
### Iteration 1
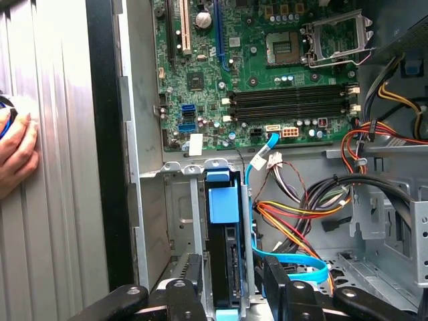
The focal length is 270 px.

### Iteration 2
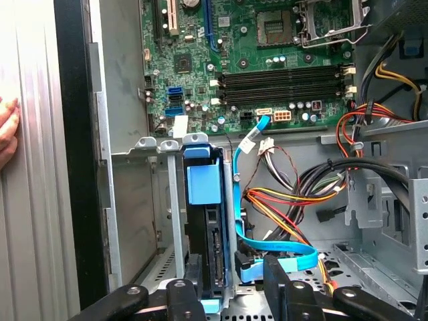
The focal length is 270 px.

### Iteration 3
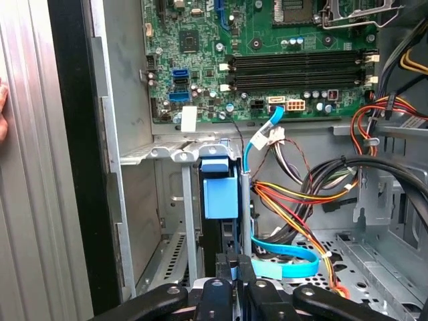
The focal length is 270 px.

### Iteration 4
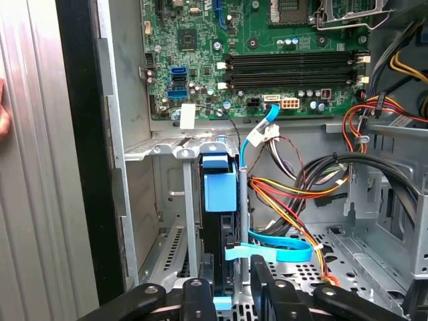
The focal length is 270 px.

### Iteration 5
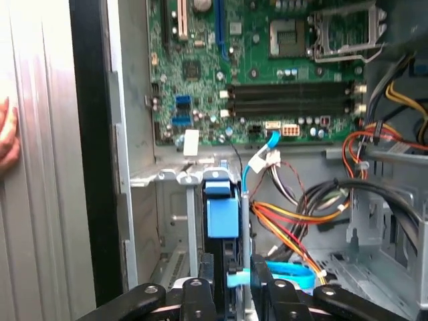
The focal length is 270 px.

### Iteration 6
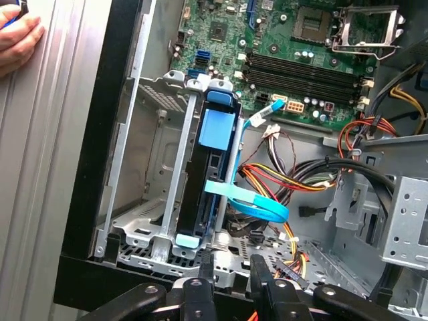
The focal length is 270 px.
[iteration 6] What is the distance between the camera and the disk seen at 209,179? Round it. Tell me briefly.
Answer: 19 cm, roughly.
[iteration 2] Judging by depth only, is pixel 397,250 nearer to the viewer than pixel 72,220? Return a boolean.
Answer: False
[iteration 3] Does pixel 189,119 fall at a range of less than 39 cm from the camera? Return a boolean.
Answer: True
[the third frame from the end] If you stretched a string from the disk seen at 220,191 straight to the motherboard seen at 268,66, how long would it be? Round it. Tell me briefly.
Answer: About 18 cm apart.
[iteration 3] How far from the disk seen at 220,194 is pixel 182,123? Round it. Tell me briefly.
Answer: Best guess: 10 cm.
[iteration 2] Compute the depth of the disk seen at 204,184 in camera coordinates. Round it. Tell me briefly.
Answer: Looks like 18 cm.
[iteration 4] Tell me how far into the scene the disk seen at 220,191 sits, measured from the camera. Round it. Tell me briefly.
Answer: The camera is 18 cm from the disk seen at 220,191.
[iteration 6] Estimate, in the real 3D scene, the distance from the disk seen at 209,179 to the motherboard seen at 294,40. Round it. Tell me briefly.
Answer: 23 cm
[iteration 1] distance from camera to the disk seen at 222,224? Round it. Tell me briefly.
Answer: The disk seen at 222,224 sits about 20 cm away.
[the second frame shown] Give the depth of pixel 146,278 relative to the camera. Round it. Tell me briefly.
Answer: Looks like 24 cm.
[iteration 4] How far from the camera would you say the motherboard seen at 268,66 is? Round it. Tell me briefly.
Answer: Somewhere near 29 cm.
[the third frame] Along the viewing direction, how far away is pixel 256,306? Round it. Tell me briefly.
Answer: 10 cm or so.
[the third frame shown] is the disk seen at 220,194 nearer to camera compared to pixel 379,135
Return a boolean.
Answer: True
